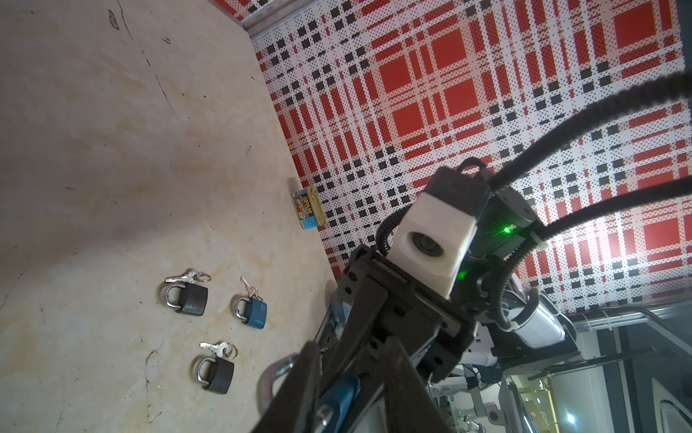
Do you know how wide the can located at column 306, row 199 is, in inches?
Approx. 2.7 inches
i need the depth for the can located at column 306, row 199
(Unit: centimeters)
Approx. 60.8 centimeters
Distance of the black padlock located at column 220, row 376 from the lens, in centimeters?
Approx. 29.1 centimeters
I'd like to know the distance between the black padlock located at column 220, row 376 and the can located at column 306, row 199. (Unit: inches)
Approx. 15.2 inches
